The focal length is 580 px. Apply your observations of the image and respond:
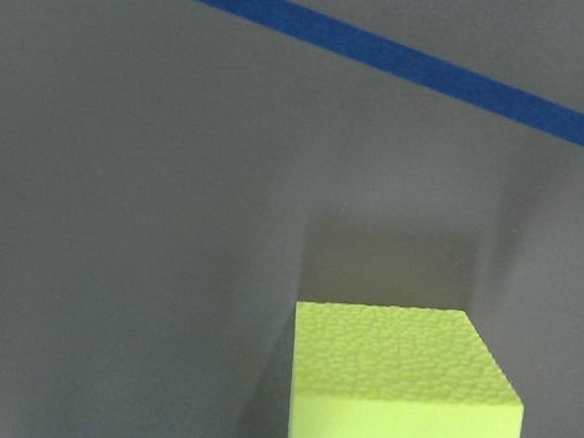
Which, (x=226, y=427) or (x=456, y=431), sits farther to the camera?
(x=226, y=427)

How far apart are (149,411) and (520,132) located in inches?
6.59

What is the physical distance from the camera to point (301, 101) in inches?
7.44

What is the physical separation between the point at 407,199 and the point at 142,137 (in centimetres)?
9.2

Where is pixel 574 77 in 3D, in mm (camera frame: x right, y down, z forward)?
(93, -47, 185)

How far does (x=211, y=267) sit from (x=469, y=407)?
9.8cm

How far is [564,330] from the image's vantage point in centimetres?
20.9

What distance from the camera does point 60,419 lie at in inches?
8.70

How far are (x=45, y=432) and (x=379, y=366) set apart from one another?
136mm

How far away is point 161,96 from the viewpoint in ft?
0.622

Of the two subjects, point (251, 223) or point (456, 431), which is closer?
point (456, 431)

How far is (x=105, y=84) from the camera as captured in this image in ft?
0.620

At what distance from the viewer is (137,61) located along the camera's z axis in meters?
0.187

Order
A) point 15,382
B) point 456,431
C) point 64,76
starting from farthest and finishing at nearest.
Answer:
point 15,382, point 64,76, point 456,431

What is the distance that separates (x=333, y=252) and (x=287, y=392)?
0.057 m

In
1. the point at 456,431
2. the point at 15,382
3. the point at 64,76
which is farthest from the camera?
the point at 15,382

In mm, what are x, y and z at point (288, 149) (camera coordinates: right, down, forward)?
(-1, -24, 193)

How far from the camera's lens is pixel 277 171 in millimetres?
195

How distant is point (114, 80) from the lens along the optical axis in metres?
0.188

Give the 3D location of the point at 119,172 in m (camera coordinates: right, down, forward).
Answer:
(-0.058, -0.016, 0.196)

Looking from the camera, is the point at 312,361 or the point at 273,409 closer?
the point at 312,361

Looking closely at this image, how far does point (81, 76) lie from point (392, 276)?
0.408ft

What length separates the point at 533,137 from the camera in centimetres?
19.0
